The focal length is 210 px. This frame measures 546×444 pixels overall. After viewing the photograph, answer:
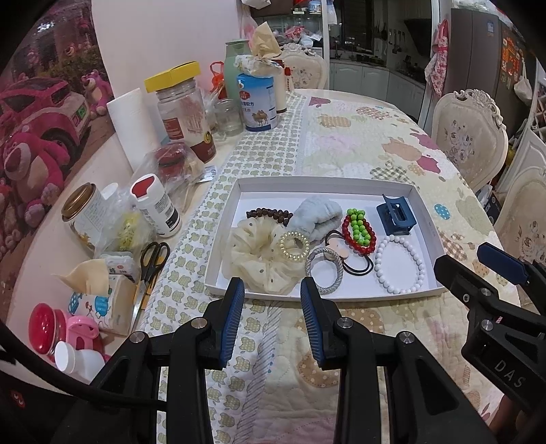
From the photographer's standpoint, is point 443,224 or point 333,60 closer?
point 443,224

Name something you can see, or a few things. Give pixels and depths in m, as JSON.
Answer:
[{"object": "white tray", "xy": [328, 183], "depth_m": 0.354}]

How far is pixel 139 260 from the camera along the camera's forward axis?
30.3cm

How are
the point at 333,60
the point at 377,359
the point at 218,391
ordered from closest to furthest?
1. the point at 377,359
2. the point at 218,391
3. the point at 333,60

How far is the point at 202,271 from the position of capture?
0.294m

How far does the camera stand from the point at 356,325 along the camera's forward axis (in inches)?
2.92

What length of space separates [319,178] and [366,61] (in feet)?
11.685

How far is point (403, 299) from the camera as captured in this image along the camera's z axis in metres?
0.234

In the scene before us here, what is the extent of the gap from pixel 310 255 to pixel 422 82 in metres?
2.731

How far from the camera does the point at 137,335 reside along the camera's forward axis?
6.4cm

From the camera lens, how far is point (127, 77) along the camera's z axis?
30.0cm

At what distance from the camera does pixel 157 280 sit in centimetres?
28.9

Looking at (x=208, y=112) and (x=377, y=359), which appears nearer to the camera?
(x=377, y=359)

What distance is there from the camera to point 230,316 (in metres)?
0.086

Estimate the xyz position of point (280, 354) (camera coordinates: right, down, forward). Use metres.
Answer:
(0.008, 0.145, 0.213)

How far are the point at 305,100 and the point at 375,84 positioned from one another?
2809 mm

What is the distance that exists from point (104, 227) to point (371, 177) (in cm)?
50.6

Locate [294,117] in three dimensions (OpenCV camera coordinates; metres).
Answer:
(0.069, -0.360, 0.605)
